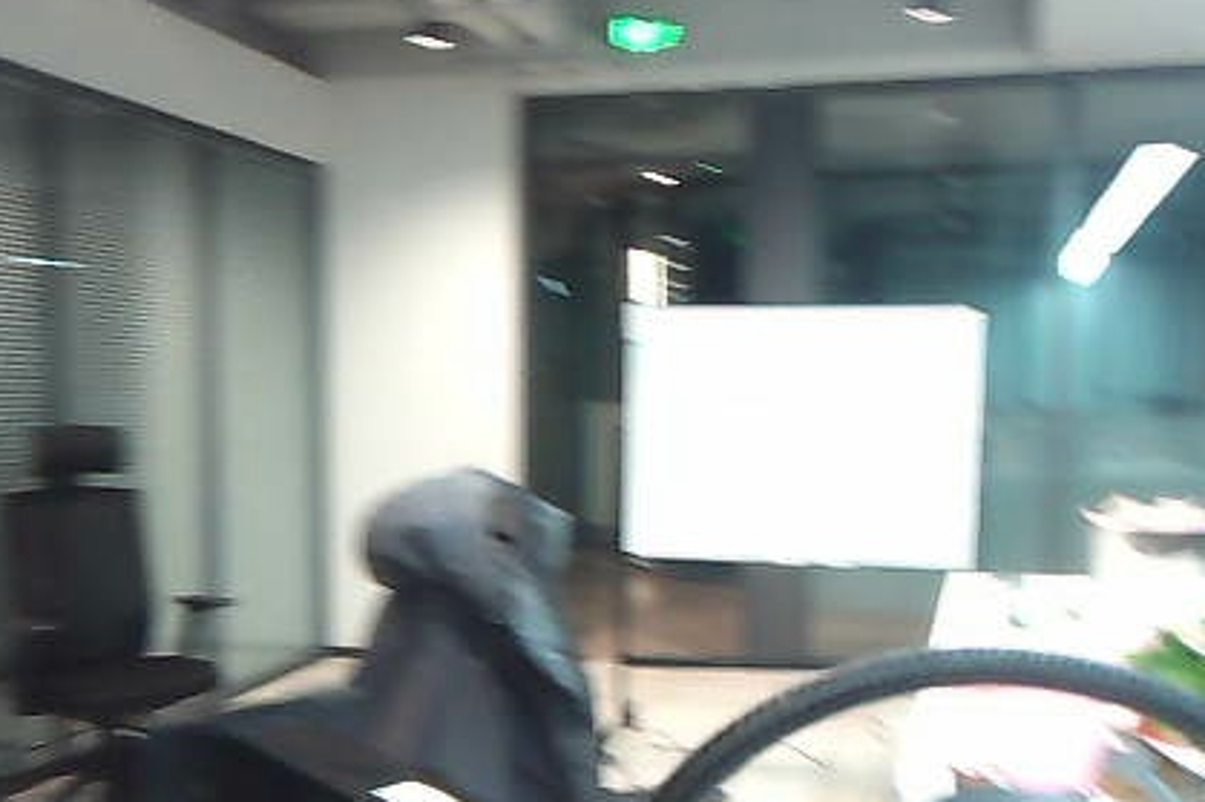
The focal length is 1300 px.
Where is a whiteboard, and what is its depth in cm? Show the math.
Location: (800, 435)
Endpoints: (799, 565), (804, 307)
Span in the image = √((804 - 799)² + (565 - 307)²) = 258 px
True span ≈ 57.0 cm
Distance = focal length × true span / span in the image = 1300 × 57.0 / 258 = 287.2 cm
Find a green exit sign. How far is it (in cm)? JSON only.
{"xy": [628, 33], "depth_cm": 459.8}
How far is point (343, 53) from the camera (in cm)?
487.9
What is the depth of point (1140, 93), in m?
4.22
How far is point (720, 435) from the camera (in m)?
2.90
